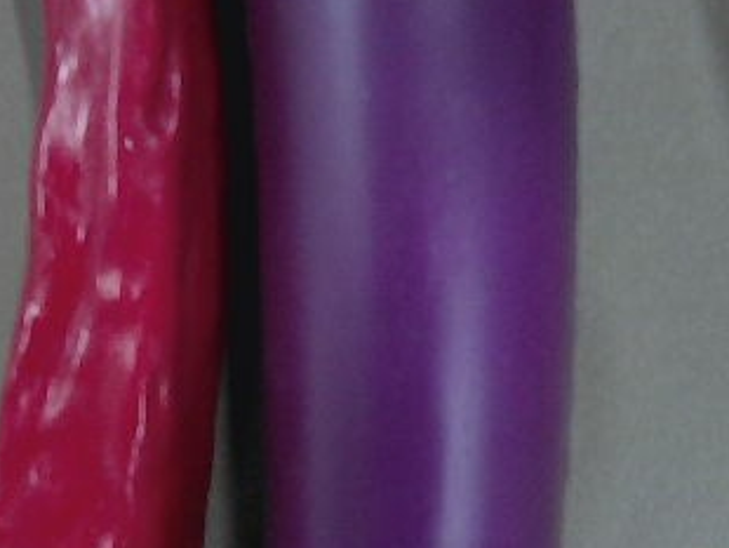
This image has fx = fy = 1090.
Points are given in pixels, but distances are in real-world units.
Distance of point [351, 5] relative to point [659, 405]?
7.8 cm
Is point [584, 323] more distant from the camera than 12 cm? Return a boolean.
true
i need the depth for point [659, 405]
16.5 cm
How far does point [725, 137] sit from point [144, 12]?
8.8 cm
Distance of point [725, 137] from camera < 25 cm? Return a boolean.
true
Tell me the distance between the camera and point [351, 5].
12.8 cm
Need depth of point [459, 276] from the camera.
12.7 cm
